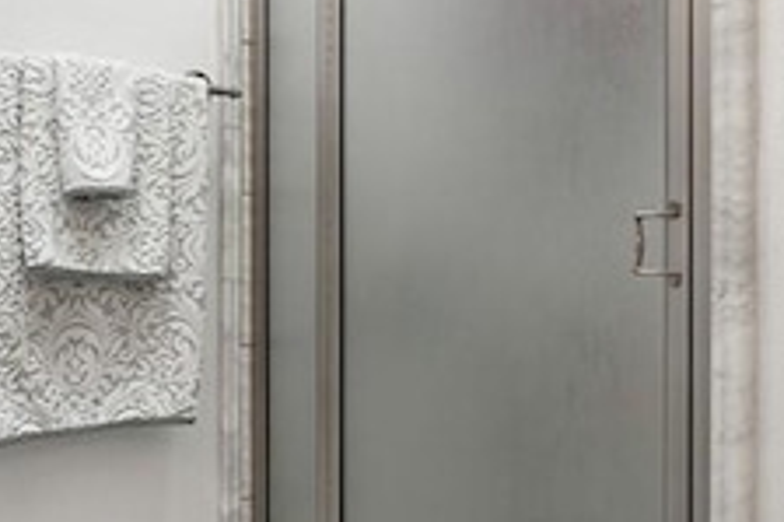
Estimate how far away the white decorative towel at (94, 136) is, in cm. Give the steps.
Edge pixels: (93, 59), (96, 199)
Physical span ≈ 23.2 cm
Span in pixels = √((96 − 93)² + (199 − 59)²) = 140 px
Focal length ≈ 920 px
Depth = focal length × physical span ÷ span in pixels = 920 × 23.2 ÷ 140 = 152.5 cm
